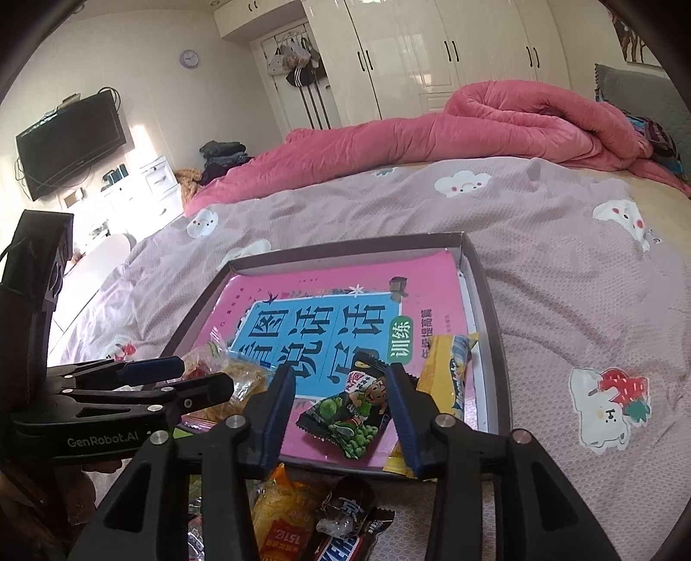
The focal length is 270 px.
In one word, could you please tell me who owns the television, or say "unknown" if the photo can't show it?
Unknown
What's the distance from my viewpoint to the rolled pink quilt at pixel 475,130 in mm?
approximately 502 mm
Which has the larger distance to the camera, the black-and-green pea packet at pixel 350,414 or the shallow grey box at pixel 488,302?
the shallow grey box
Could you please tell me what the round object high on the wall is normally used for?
Telling the time
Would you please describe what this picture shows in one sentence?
A black robotic gripper is in front of a shallow box holding snack packets on a bed, with a television and white cupboards in the background.
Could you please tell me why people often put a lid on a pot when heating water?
A lid keeps the heat in, so the water boils faster.
